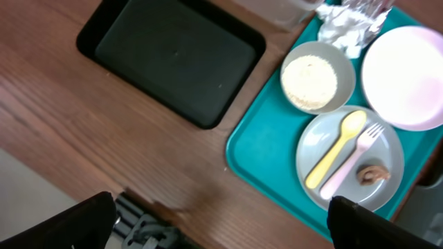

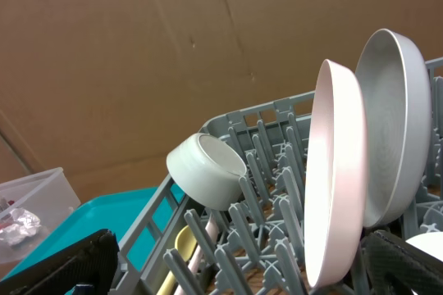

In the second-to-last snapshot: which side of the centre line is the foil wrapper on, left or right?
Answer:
Right
